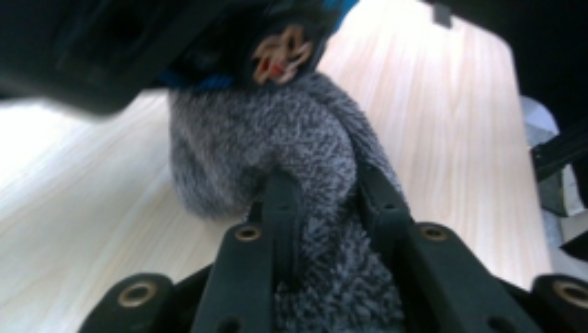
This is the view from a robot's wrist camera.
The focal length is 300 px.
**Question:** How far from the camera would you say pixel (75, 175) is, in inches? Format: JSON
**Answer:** {"value_in": 5.6}

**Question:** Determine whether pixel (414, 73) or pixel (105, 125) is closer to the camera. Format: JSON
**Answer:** {"value": "pixel (105, 125)"}

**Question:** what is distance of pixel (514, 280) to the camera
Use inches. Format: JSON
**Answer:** {"value_in": 6.9}

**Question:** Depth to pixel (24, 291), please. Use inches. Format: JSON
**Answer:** {"value_in": 4.5}

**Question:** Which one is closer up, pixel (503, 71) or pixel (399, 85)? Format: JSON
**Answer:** {"value": "pixel (399, 85)"}

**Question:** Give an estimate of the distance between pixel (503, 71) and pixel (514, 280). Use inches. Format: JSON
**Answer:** {"value_in": 9.2}

